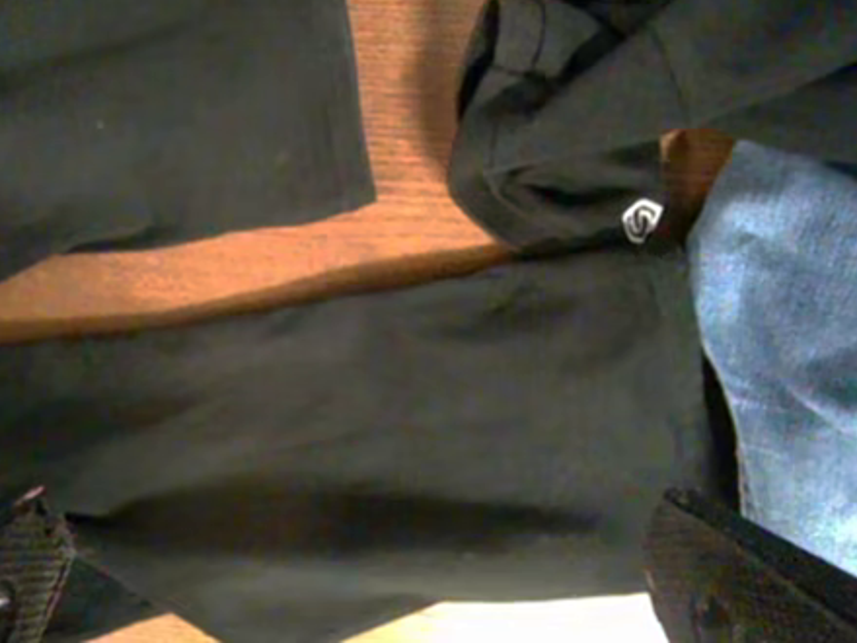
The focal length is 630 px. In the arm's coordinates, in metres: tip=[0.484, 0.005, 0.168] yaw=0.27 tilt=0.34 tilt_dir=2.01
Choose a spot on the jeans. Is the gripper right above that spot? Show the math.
Jeans: pixel (836, 254)
Where the gripper would land: (378, 335)
Gap right in the picture: about 0.151 m
Gap up in the picture: about 0.037 m
Picture right, in the arm's axes = (cos(yaw), sin(yaw)) = (cos(0.27), sin(0.27)) = (0.964, 0.267)
Picture up, in the arm's axes = (-sin(yaw), cos(yaw)) = (-0.267, 0.964)
Move = gap right * picture right + gap up * picture up = 0.151 * (0.964, 0.267) + 0.037 * (-0.267, 0.964) = (0.136, 0.076) m
Goal = tip + move = (0.484, 0.005) + (0.136, 0.076) = (0.620, 0.081) m
Distance to move = sqrt(0.136^2 + 0.076^2) = 0.156 m
Lined up (within 0.02 m)? 0.156 >= 0.02, so no
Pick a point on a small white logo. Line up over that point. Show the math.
Small white logo: pixel (641, 217)
Where the gripper would land: (378, 335)
Gap right in the picture: about 0.102 m
Gap up in the picture: about 0.049 m
Picture right, in the arm's axes = (cos(yaw), sin(yaw)) = (cos(0.27), sin(0.27)) = (0.964, 0.267)
Picture up, in the arm's axes = (-sin(yaw), cos(yaw)) = (-0.267, 0.964)
Move = gap right * picture right + gap up * picture up = 0.102 * (0.964, 0.267) + 0.049 * (-0.267, 0.964) = (0.085, 0.074) m
Goal = tip + move = (0.484, 0.005) + (0.085, 0.074) = (0.569, 0.079) m
Distance to move = sqrt(0.085^2 + 0.074^2) = 0.113 m
Lined up before moving (within 0.02 m)? 0.113 >= 0.02, so no
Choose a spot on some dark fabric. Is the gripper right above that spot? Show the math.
Dark fabric: pixel (793, 45)
Where the gripper would land: (378, 335)
Gap right in the picture: about 0.127 m
Gap up in the picture: about 0.101 m
Picture right, in the arm's axes = (cos(yaw), sin(yaw)) = (cos(0.27), sin(0.27)) = (0.964, 0.267)
Picture up, in the arm's axes = (-sin(yaw), cos(yaw)) = (-0.267, 0.964)
Move = gap right * picture right + gap up * picture up = 0.127 * (0.964, 0.267) + 0.101 * (-0.267, 0.964) = (0.095, 0.131) m
Goal = tip + move = (0.484, 0.005) + (0.095, 0.131) = (0.579, 0.136) m
Distance to move = sqrt(0.095^2 + 0.131^2) = 0.162 m
Lined up (within 0.02 m)? 0.162 >= 0.02, so no
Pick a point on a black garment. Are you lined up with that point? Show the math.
Black garment: pixel (22, 100)
Where the gripper would land: (378, 335)
Gap right in the picture: about -0.151 m
Gap up in the picture: about 0.097 m
Picture right, in the arm's axes = (cos(yaw), sin(yaw)) = (cos(0.27), sin(0.27)) = (0.964, 0.267)
Picture up, in the arm's axes = (-sin(yaw), cos(yaw)) = (-0.267, 0.964)
Move = gap right * picture right + gap up * picture up = -0.151 * (0.964, 0.267) + 0.097 * (-0.267, 0.964) = (-0.171, 0.053) m
Goal = tip + move = (0.484, 0.005) + (-0.171, 0.053) = (0.313, 0.058) m
Distance to move = sqrt((-0.171)^2 + 0.053^2) = 0.179 m
Lined up (within 0.02 m)? 0.179 >= 0.02, so no
